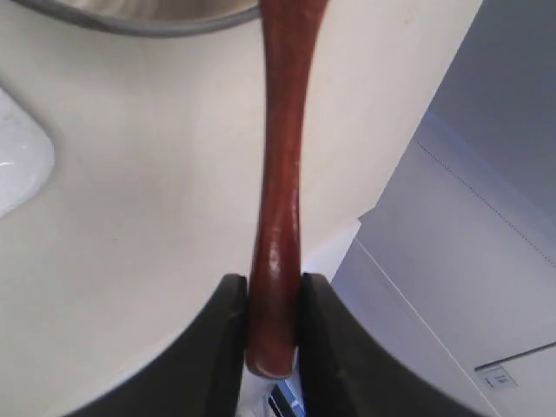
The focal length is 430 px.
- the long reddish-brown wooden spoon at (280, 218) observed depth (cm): 10.1
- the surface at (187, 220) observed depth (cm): 31.9
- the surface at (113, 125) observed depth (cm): 20.5
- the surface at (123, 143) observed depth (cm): 21.9
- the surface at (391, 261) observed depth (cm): 126.6
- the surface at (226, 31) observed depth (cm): 20.4
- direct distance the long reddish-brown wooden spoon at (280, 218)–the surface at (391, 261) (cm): 122.9
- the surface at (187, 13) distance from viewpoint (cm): 18.4
